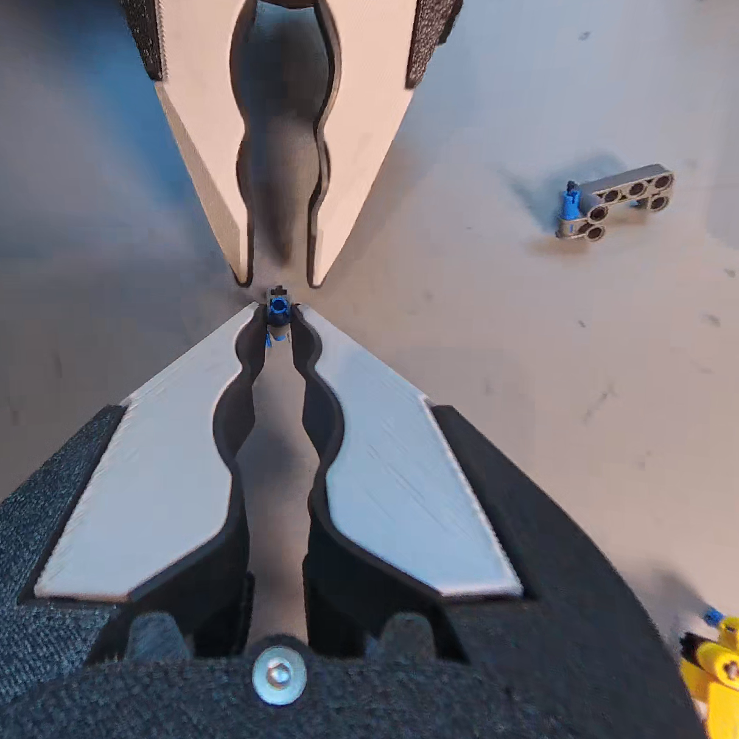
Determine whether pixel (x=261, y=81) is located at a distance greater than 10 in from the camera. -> no
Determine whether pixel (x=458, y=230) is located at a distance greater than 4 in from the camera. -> yes
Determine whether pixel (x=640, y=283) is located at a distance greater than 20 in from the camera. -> no
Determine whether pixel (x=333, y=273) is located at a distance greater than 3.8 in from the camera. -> yes
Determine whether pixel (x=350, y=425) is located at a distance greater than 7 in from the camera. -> no
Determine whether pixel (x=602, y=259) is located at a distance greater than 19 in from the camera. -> no
